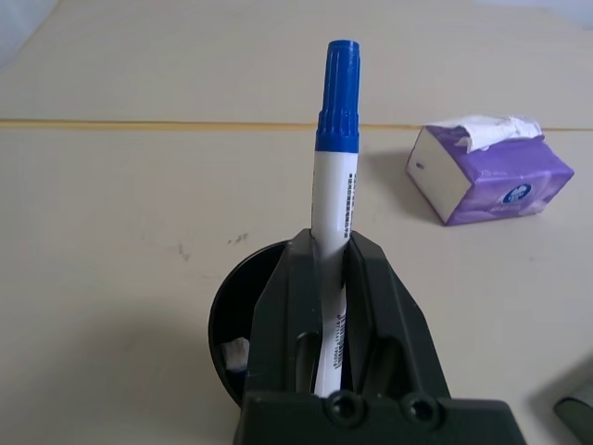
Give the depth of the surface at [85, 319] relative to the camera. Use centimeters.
25.5 centimeters
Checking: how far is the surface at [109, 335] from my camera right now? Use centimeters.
25.0 centimeters
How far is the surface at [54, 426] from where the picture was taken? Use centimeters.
21.0 centimeters
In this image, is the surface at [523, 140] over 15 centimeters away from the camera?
Yes
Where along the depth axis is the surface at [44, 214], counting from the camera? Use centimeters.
31.7 centimeters
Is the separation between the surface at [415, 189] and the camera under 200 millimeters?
No
